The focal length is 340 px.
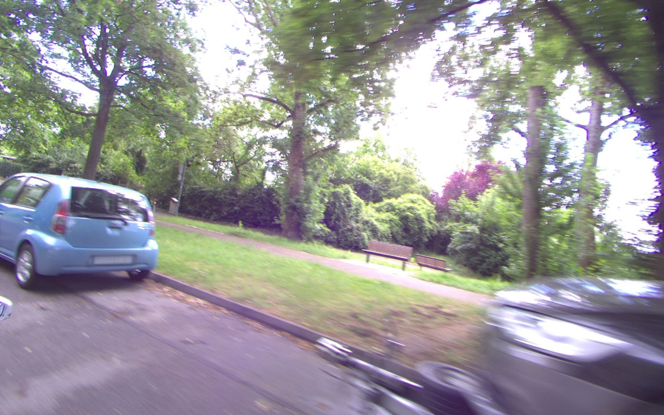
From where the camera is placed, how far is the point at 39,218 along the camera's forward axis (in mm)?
4556

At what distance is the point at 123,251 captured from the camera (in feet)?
16.7

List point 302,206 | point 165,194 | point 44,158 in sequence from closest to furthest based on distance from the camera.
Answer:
point 302,206 → point 165,194 → point 44,158

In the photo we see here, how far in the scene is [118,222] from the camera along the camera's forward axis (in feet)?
16.5

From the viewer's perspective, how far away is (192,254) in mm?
7584

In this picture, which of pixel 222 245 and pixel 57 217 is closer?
pixel 57 217

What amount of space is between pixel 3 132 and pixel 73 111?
32.8 ft

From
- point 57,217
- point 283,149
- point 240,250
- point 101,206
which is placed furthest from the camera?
point 283,149

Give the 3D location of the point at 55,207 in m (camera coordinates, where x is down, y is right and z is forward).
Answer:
(-0.12, -3.70, 4.54)

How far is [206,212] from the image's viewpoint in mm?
24795

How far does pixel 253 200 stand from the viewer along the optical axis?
915 inches

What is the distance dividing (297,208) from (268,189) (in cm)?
811

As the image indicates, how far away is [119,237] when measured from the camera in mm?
5059

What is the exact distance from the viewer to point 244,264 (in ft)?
24.6

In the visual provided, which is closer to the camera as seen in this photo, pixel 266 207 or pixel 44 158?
pixel 266 207

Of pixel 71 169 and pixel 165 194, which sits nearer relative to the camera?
pixel 165 194

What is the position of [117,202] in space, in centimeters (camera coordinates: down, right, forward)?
(-25, -398, 627)

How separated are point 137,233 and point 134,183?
27361mm

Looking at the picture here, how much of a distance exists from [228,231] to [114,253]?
10403 millimetres

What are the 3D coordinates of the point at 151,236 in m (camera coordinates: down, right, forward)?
(0.31, -2.99, 5.61)

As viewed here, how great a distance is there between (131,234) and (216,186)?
19417mm

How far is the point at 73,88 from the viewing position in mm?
16967

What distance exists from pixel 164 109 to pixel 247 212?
9381 millimetres
